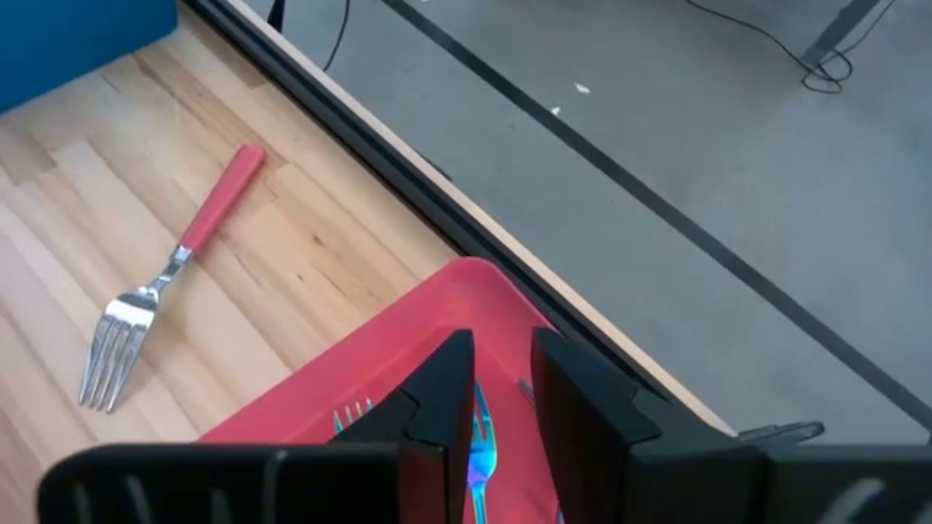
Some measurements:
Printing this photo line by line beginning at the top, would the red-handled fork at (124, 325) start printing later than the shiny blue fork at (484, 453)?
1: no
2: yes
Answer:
1
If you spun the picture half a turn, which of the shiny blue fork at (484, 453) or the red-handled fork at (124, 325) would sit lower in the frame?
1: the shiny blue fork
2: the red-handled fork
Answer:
2
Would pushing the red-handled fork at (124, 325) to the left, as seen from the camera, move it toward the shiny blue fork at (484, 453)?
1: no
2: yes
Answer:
1
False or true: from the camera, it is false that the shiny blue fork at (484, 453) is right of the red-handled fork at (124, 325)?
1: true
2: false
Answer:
2
